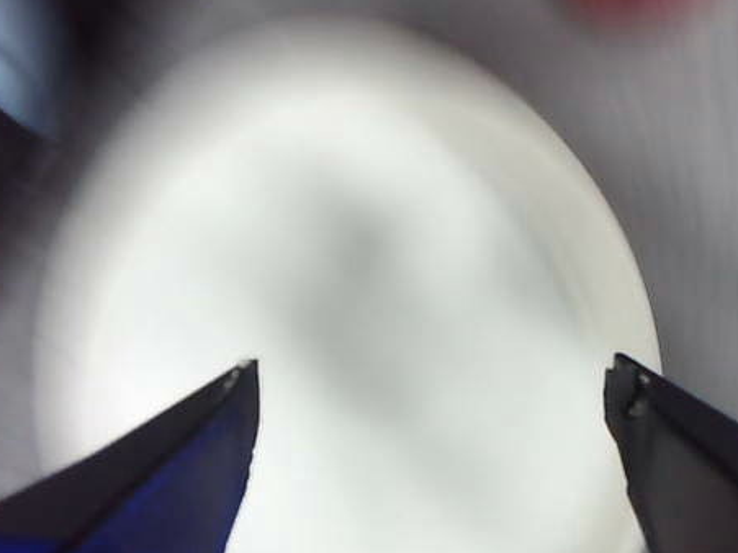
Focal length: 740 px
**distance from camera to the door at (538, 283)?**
Not in view.

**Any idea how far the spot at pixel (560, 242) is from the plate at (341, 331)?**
About 8.5 cm.

